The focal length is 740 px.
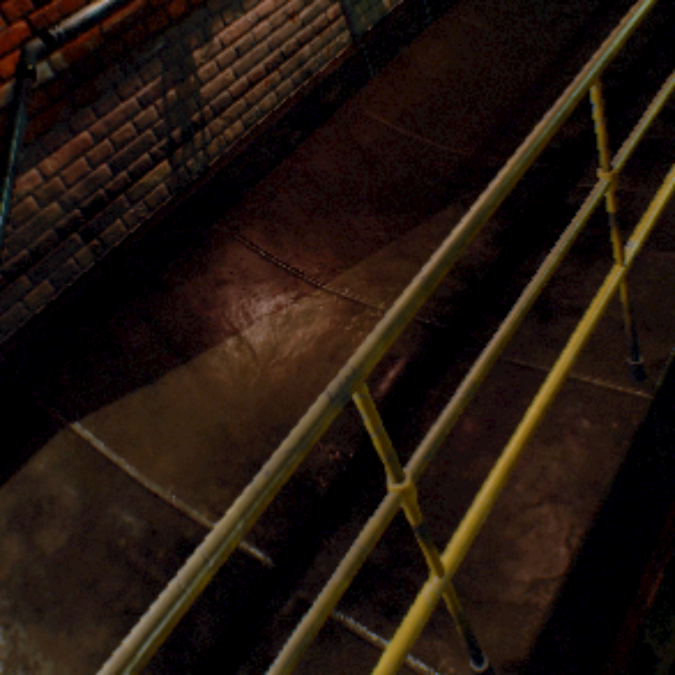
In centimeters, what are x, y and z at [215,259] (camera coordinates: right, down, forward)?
(-64, -42, 373)

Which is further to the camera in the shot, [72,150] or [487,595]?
[72,150]

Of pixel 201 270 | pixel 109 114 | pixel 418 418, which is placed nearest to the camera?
pixel 418 418

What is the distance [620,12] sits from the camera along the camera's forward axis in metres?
4.94

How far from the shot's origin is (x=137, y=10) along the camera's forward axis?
3.34 meters

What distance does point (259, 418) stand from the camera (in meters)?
3.20

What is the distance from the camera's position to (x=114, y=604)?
2763 millimetres

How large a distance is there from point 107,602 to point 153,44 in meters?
2.50

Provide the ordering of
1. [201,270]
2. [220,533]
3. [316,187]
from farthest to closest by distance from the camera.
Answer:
[316,187] → [201,270] → [220,533]

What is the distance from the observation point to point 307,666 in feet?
8.33

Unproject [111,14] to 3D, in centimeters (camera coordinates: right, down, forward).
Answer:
(-107, -152, 324)

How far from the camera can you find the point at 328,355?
337cm

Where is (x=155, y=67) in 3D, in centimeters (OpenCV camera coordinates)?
(-92, -135, 349)

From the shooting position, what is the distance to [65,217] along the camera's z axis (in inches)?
131

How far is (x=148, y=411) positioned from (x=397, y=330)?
1.98 metres

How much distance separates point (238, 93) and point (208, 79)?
0.74ft

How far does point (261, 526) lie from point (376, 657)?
616 millimetres

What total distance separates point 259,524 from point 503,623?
3.01 ft

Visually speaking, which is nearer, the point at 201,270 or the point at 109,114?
the point at 109,114

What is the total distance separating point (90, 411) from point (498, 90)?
10.2ft

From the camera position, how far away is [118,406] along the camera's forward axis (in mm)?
3279

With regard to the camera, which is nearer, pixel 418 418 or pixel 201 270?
pixel 418 418

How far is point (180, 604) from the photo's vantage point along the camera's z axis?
1.26 m
